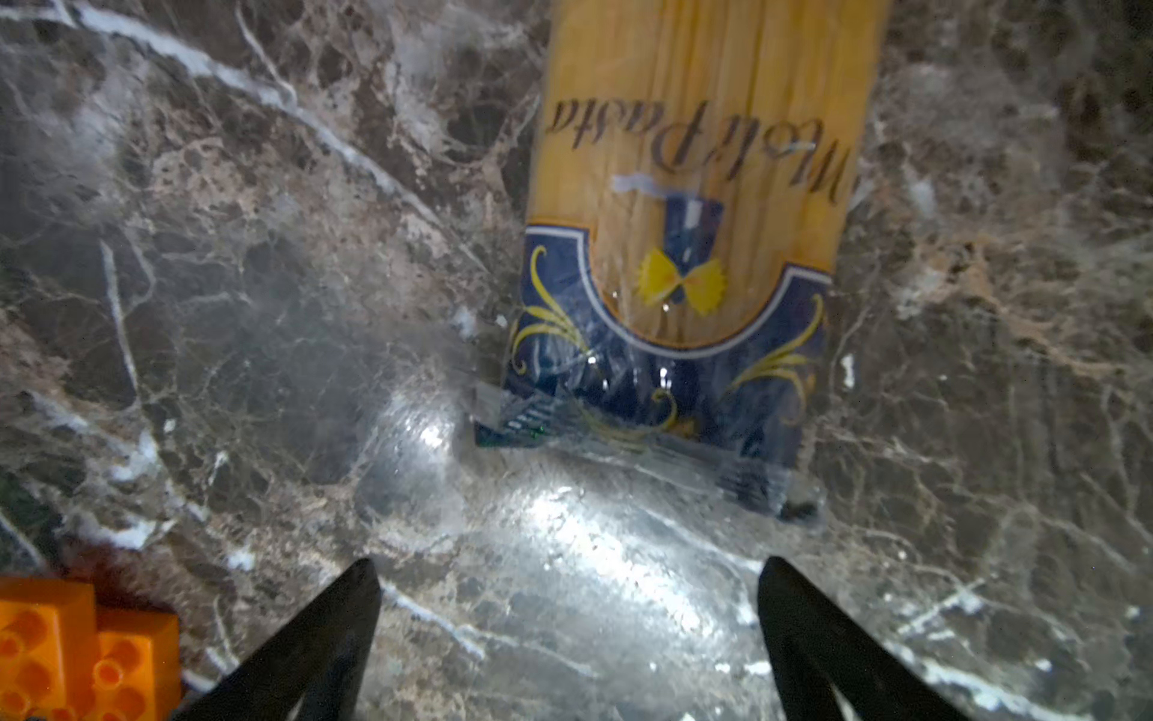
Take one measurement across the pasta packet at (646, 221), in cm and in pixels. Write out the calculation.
Physical size: about 6.3 cm
Endpoints: (530, 199), (835, 258)
Size in pixels = sqrt((835 - 530)^2 + (258 - 199)^2) = 311 px
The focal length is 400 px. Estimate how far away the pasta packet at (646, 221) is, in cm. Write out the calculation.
Distance = focal length * physical size / size in pixels = 400 * 6.3 / 311 = 8.1 cm
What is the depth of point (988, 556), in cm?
12.7
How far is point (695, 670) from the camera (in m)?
0.134
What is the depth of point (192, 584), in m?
0.133
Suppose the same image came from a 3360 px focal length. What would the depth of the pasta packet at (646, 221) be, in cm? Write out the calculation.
Distance = focal length * physical size / size in pixels = 3360 * 6.3 / 311 = 68.1 cm
